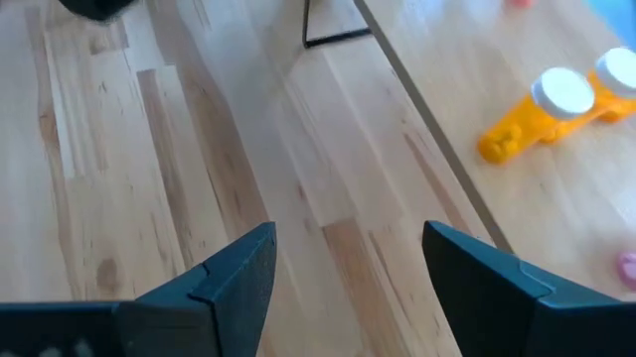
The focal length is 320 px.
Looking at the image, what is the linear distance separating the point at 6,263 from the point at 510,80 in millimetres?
446

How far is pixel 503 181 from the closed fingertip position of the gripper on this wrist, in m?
0.139

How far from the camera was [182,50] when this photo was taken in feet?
1.294

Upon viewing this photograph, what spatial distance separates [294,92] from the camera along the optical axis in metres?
0.388

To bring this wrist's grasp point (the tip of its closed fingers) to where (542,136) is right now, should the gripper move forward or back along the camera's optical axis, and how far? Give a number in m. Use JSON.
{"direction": "forward", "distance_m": 0.069}

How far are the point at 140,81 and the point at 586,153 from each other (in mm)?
431

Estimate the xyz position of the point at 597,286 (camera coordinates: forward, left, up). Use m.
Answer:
(0.183, -0.157, -0.061)

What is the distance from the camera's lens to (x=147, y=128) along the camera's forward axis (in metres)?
0.349

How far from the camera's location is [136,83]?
368 millimetres

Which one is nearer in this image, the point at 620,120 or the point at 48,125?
the point at 620,120

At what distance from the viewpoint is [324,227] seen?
1.080 feet

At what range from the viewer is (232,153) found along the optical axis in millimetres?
349

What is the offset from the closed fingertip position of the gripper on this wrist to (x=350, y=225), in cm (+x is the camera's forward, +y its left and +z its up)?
(22.4, -1.7, -2.9)

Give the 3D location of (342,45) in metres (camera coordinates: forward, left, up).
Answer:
(0.427, -0.024, 0.179)

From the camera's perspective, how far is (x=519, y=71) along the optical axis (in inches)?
9.41

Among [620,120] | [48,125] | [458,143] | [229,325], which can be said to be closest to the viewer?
[229,325]

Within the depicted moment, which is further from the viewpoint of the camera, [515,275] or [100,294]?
[100,294]

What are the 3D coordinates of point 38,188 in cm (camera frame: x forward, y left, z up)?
(31.0, 27.9, -0.9)

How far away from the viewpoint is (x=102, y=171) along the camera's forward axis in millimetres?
325

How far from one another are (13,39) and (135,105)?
17.1 cm

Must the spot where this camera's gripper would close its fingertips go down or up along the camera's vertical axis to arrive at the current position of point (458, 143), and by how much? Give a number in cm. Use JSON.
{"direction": "up", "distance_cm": 4.2}

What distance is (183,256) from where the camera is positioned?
0.992ft

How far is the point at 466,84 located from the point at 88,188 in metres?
0.355

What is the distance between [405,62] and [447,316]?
0.617 feet

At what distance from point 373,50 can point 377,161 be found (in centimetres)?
16.6

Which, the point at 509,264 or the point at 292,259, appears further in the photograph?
the point at 292,259

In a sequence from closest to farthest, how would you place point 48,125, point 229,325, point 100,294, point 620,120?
point 229,325, point 620,120, point 100,294, point 48,125
